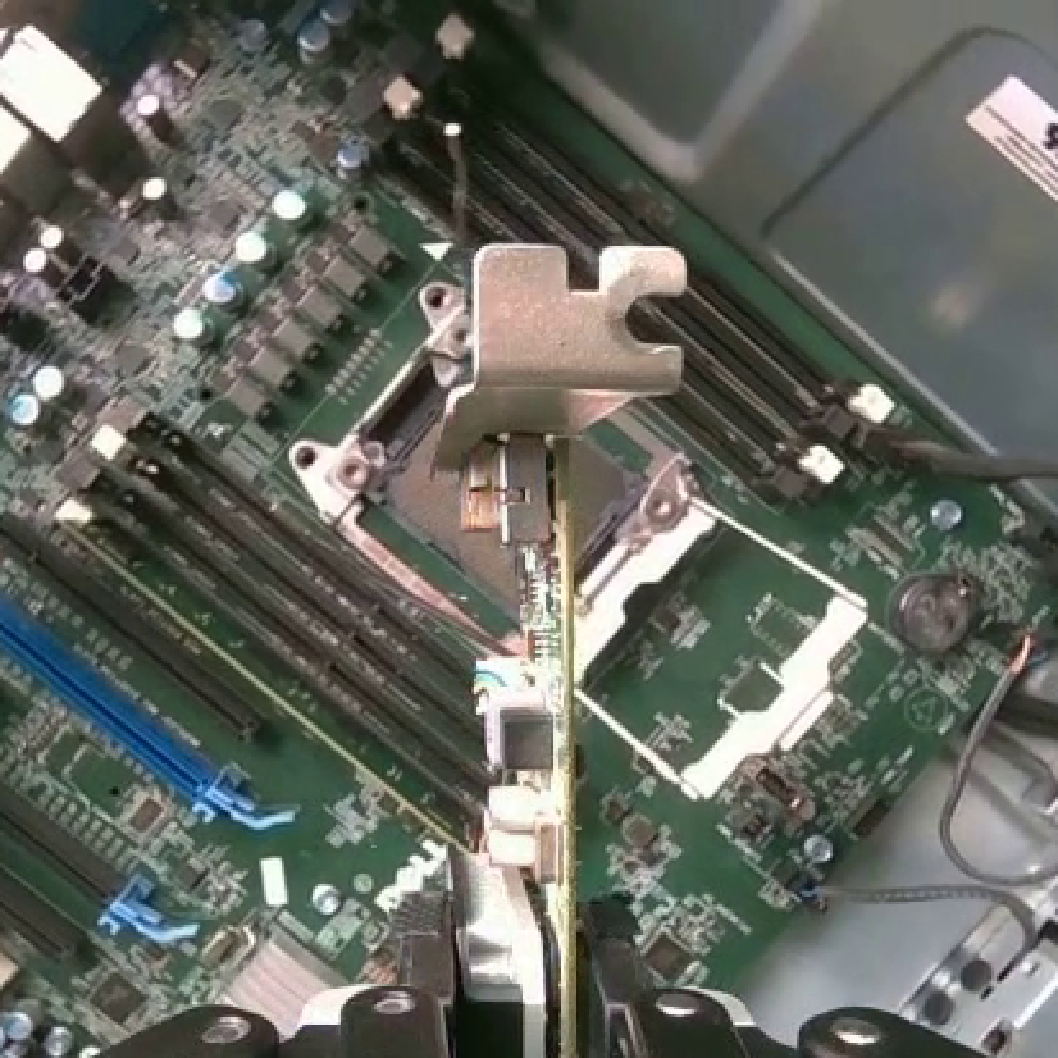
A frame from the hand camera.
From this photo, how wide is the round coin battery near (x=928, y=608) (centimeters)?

2.7 centimeters

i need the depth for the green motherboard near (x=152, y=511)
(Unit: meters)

0.274 meters

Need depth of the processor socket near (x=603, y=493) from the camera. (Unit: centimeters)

27.6 centimeters

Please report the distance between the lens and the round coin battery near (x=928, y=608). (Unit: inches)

10.9 inches

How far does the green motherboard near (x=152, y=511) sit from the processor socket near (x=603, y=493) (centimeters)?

12.3 centimeters

